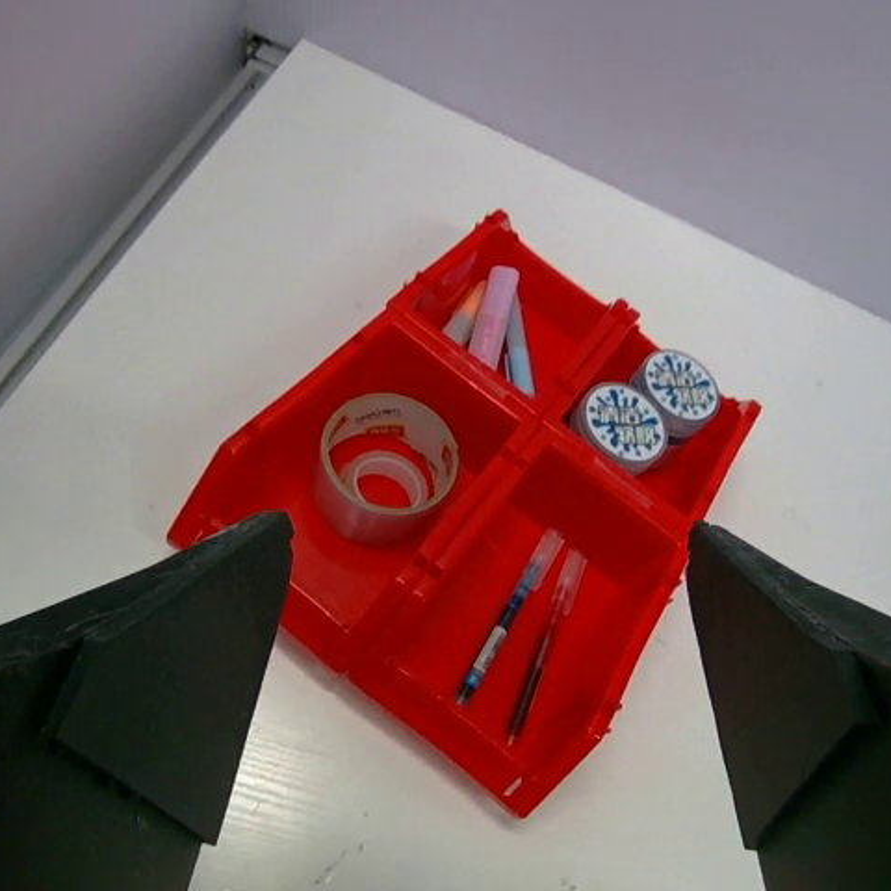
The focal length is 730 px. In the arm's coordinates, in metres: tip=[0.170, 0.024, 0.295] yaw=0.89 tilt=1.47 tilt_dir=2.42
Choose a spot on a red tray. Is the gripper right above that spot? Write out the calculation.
Red tray: at (266, 453)
Going straight down, the gripper lands at: (302, 769)
Error right in the image ≈ -0.051 m
Error up in the image ≈ 0.148 m
Image right, in the arm's axes = (cos(yaw), sin(yaw)) = (cos(0.89), sin(0.89)) = (0.629, 0.777)
Image up, in the arm's axes = (-sin(yaw), cos(yaw)) = (-0.777, 0.629)
Move = error right * image right + error up * image up = -0.051 * (0.629, 0.777) + 0.148 * (-0.777, 0.629) = (-0.147, 0.053) m
New position = tip + move = (0.170, 0.024) + (-0.147, 0.053) = (0.023, 0.077) m
Length of the move = sqrt((-0.147)^2 + 0.053^2) = 0.156 m
Lined up (within 0.02 m)? 0.156 >= 0.02, so no
